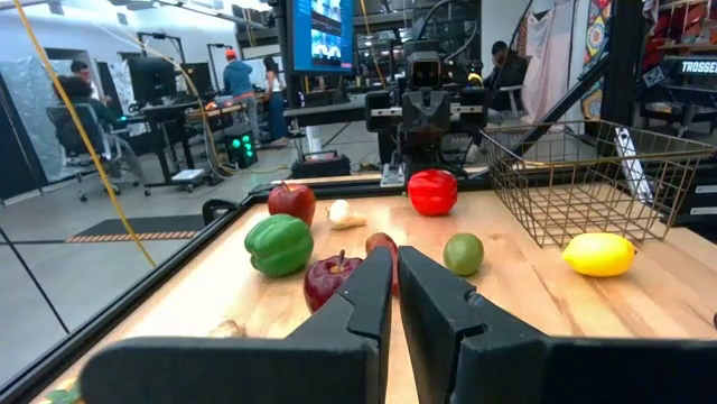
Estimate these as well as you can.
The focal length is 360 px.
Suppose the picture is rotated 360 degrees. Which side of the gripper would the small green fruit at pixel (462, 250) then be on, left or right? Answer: right
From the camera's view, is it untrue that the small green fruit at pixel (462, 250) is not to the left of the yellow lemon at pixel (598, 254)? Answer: yes
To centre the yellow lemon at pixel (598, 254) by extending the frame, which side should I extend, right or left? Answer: right
